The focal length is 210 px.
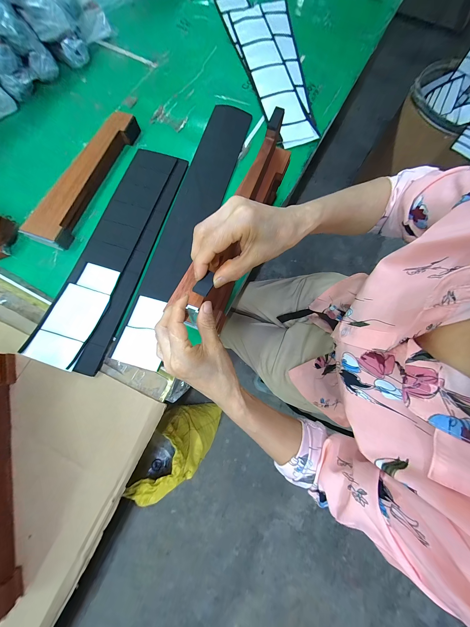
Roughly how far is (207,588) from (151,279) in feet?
4.12

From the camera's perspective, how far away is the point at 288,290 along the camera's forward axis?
22.60 inches

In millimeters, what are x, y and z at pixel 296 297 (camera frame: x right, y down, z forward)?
(162, -41, 555)

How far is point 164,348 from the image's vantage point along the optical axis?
21.7 centimetres

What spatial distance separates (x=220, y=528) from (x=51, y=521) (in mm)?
858

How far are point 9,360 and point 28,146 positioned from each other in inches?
22.37

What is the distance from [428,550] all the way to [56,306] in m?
0.57

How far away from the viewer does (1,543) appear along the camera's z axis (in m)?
0.31

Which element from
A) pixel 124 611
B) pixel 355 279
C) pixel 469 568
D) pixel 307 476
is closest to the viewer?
pixel 469 568

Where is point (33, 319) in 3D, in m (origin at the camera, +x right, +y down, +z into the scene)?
(-0.388, 0.012, 0.406)

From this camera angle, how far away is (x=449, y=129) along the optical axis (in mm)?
813

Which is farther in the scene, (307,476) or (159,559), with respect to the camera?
(159,559)

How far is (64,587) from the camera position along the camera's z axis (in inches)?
11.95

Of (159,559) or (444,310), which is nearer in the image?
(444,310)

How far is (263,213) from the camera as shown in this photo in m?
0.19

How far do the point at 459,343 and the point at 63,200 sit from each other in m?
0.63

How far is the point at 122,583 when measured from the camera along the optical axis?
86.3cm

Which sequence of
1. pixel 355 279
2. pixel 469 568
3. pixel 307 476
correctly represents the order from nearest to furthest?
pixel 469 568 → pixel 307 476 → pixel 355 279

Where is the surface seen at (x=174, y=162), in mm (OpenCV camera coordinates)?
(-140, -350, 488)

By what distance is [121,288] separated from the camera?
1.363ft

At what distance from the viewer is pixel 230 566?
863 millimetres

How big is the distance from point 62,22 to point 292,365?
0.97m
